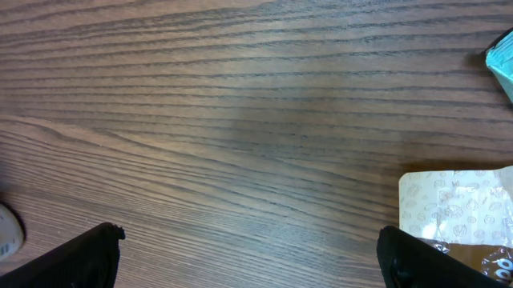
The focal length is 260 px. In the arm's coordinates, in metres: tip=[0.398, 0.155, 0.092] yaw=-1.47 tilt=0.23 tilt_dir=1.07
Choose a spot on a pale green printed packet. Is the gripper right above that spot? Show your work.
Pale green printed packet: at (499, 55)
Where the gripper would land: (281, 152)
Error right in the picture ≈ 0.111 m
Error up in the picture ≈ 0.065 m
Picture right, in the arm's axes = (cos(yaw), sin(yaw)) = (cos(-1.47), sin(-1.47)) = (0.101, -0.995)
Picture up, in the arm's axes = (-sin(yaw), cos(yaw)) = (0.995, 0.101)
Move = error right * picture right + error up * picture up = 0.111 * (0.101, -0.995) + 0.065 * (0.995, 0.101) = (0.076, -0.104) m
New position = tip + move = (0.398, 0.155) + (0.076, -0.104) = (0.474, 0.051) m
Distance to move = sqrt(0.076^2 + (-0.104)^2) = 0.129 m
Lined up (within 0.02 m)? 0.129 >= 0.02, so no
